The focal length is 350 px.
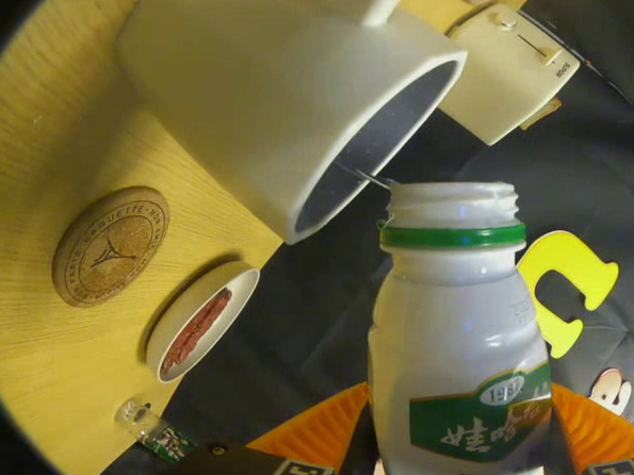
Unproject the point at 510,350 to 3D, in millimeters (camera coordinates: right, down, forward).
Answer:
(47, 34, 74)

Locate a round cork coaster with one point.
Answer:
(110, 246)

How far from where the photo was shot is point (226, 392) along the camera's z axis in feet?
2.651

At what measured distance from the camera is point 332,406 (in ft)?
0.372

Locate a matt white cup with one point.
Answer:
(285, 93)

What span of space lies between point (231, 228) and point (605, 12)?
42.95 inches

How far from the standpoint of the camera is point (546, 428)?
3.02 inches

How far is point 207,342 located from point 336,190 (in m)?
0.375

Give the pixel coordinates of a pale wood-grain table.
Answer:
(50, 114)

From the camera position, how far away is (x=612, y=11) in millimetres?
501

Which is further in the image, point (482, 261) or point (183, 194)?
point (183, 194)

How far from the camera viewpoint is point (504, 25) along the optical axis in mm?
332

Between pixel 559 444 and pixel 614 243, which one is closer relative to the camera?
pixel 559 444

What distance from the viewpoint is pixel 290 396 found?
79.5cm

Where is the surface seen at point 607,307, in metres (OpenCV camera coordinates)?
(0.864, 0.257, 0.773)

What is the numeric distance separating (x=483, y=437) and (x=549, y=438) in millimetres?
30

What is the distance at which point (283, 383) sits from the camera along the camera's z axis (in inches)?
31.51

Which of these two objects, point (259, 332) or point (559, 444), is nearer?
point (559, 444)

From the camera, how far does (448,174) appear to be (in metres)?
0.853

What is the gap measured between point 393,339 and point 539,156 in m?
1.025
